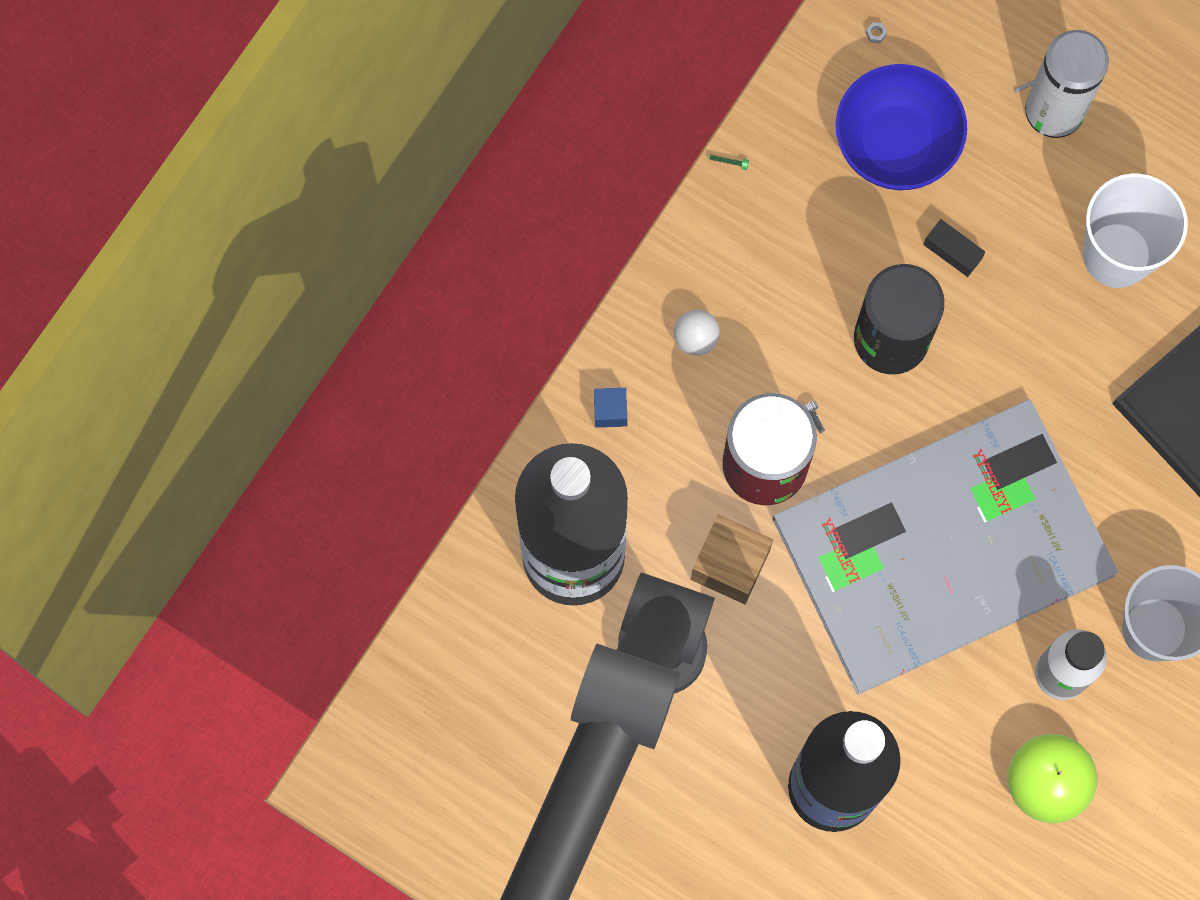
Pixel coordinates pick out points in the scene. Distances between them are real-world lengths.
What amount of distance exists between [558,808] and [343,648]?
115.1cm

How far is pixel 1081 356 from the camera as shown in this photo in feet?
8.409

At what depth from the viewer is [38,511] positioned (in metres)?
2.557

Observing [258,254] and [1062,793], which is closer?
[1062,793]

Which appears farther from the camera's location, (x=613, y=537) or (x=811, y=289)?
(x=811, y=289)

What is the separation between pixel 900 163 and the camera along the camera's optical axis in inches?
102.29

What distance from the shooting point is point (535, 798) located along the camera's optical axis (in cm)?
247.6

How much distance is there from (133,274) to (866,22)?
698mm

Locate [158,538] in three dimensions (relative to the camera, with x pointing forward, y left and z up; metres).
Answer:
(2.989, 0.448, -0.090)

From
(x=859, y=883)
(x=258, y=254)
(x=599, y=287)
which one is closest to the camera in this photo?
(x=859, y=883)

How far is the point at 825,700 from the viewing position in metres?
2.495

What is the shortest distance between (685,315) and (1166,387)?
422mm

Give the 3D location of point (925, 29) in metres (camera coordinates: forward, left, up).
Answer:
(2.631, -0.291, 0.375)

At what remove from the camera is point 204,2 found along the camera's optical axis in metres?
3.336

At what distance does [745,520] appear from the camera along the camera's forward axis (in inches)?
99.61

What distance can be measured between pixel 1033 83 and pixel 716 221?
301 mm

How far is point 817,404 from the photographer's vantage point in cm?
254.3
